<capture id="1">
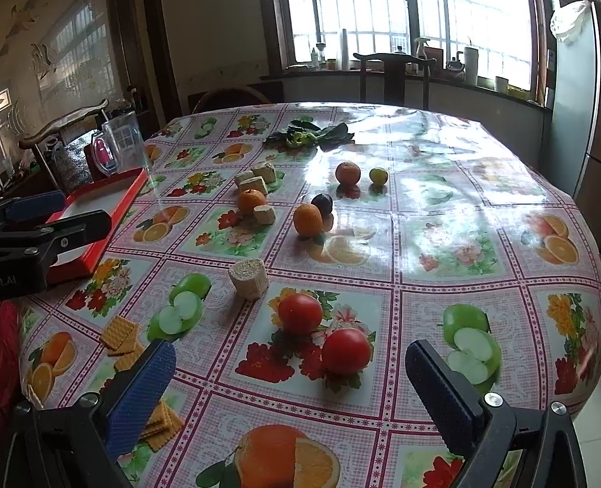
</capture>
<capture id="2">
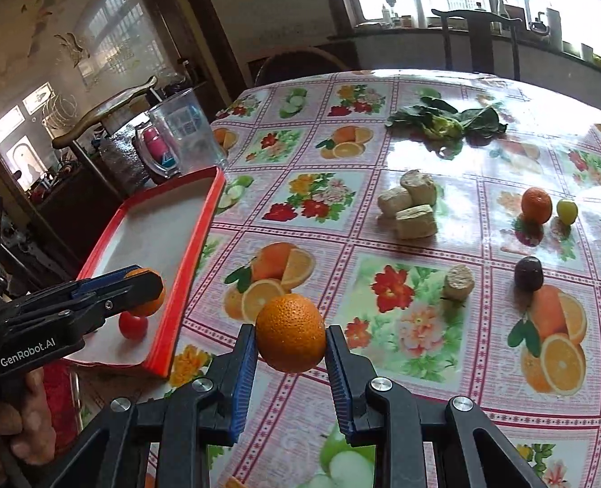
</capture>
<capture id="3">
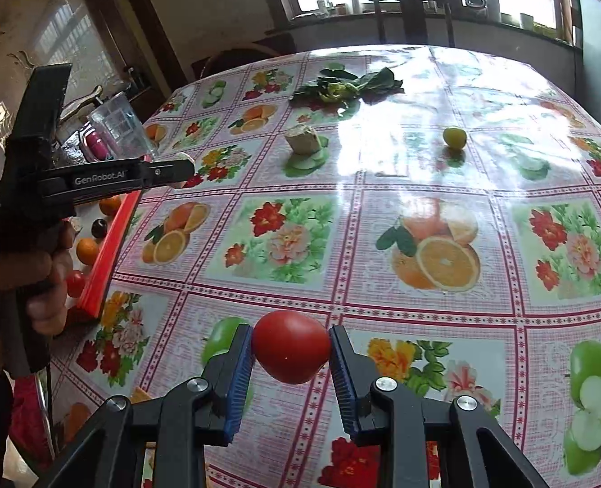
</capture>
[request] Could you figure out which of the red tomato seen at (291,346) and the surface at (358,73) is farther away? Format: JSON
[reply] {"answer": "surface at (358,73)"}
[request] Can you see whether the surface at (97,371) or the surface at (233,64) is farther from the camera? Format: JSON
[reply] {"answer": "surface at (233,64)"}
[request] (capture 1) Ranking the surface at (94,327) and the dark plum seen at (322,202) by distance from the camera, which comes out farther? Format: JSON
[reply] {"answer": "dark plum seen at (322,202)"}
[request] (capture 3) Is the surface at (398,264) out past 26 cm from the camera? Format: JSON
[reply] {"answer": false}
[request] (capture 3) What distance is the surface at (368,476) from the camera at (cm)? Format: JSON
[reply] {"answer_cm": 10}
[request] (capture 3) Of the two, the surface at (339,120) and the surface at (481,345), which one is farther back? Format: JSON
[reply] {"answer": "surface at (339,120)"}
